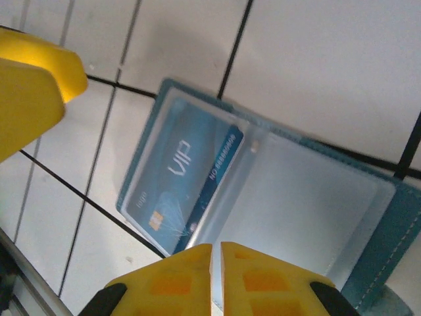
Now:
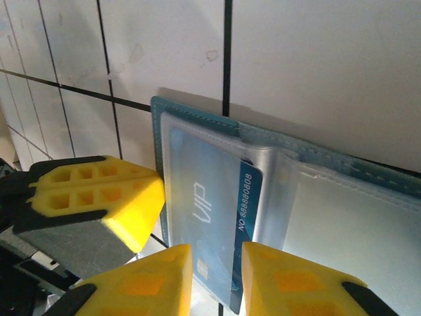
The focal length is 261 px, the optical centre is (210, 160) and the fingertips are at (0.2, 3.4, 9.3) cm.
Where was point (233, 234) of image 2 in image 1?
[202, 183]
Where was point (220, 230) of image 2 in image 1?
[191, 181]
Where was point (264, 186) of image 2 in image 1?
[241, 146]
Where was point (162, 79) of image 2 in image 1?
[171, 72]
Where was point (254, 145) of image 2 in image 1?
[242, 118]
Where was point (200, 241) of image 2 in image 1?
[165, 193]
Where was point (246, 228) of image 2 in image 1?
[216, 177]
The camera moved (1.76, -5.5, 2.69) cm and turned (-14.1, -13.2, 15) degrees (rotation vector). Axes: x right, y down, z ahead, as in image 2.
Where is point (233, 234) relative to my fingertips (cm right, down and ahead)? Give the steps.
Match in image 1: (202, 183)
Lens distortion: small
With the camera's turn undone = (202, 183) rotated by (14.1, 13.2, -15) degrees = (261, 112)
Disparity in y = 112 - 234 = -122 px
Pixels from centre = 112 - 160 = -48 px
Depth = (focal length × move down - pixels from centre × move ahead) / disparity = (261 × (-5.5) - (-48) × 2.69) / (-122) = (-1435.5 - (-129.12)) / (-122) = -1306.38 / (-122) = 10.7 cm
Right of the camera = (x - centre x) × depth / focal length = (233 - 210) × 10.7 / 261 = 0.9 cm
Down from the camera = (y - centre y) × depth / focal length = (234 - 160) × 10.7 / 261 = 3.0 cm
Offset = (right, down, depth) - fingertips = (0.9, 3.0, 10.7) - (0.2, 3.4, 9.3) = (0.7, -0.4, 1.4) cm
Between the fingers? maybe
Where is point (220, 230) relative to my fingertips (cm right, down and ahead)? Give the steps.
Match in image 1: (191, 181)
Lens distortion: small
With the camera's turn undone = (191, 181) rotated by (14.1, 13.2, -15) degrees = (249, 113)
Disparity in y = 113 - 230 = -117 px
Pixels from centre = 113 - 160 = -47 px
Depth = (focal length × move down - pixels from centre × move ahead) / disparity = (261 × (-5.5) - (-47) × 2.69) / (-117) = (-1435.5 - (-126.43)) / (-117) = -1309.07 / (-117) = 11.2 cm
Right of the camera = (x - centre x) × depth / focal length = (220 - 210) × 11.2 / 261 = 0.4 cm
Down from the camera = (y - centre y) × depth / focal length = (230 - 160) × 11.2 / 261 = 3.0 cm
Offset = (right, down, depth) - fingertips = (0.4, 3.0, 11.2) - (0.2, 3.4, 9.3) = (0.2, -0.4, 1.9) cm
Between the fingers? no
